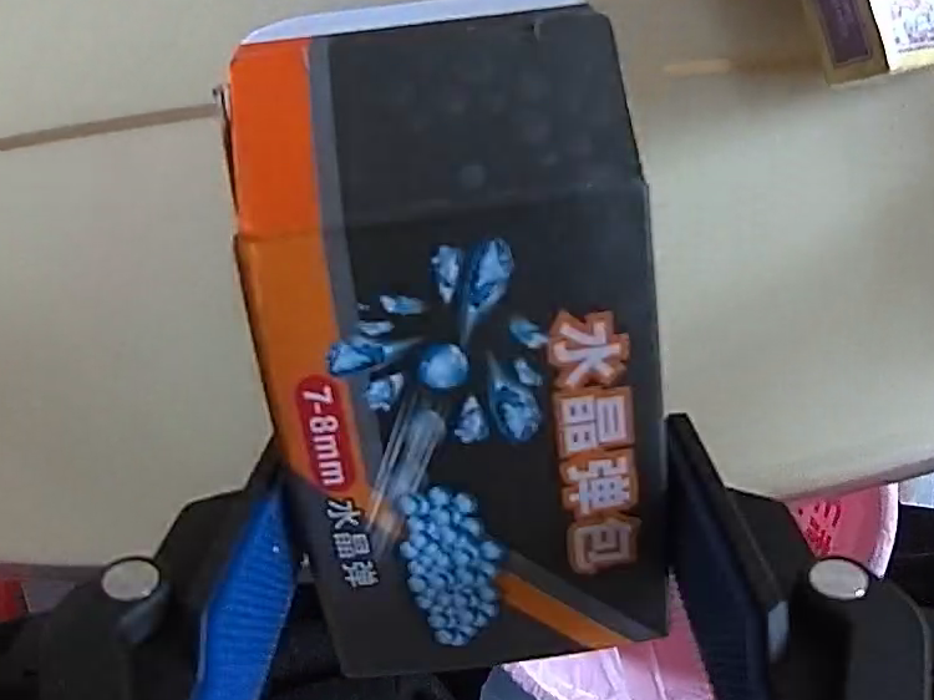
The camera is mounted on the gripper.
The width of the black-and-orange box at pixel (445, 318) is 5.0 centimeters.
